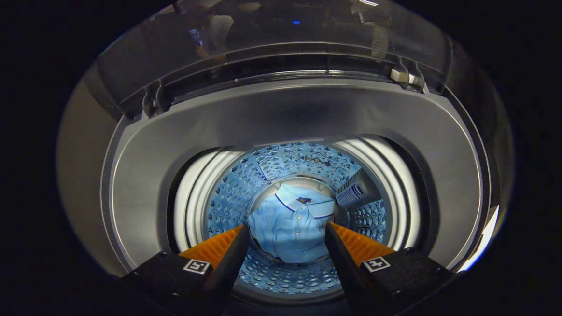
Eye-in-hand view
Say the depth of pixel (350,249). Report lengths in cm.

9.0 cm

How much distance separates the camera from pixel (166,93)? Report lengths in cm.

9.8 cm

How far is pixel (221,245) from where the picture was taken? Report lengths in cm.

10.2 cm

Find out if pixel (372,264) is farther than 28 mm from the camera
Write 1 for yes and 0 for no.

1

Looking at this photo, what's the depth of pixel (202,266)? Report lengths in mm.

60 mm

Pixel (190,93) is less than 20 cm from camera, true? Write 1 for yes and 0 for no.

1

